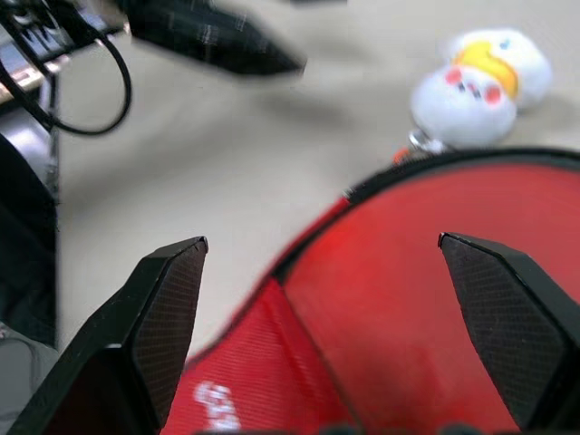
Query: how wide the small white plush toy is? A rough figure will do.
Result: 50 mm.
Query: Compute the depth of the small white plush toy in camera coordinates. A rough figure will do.
Result: 190 mm.
Query: Length of the small white plush toy (longest side)? A rough figure will do.
Result: 80 mm.
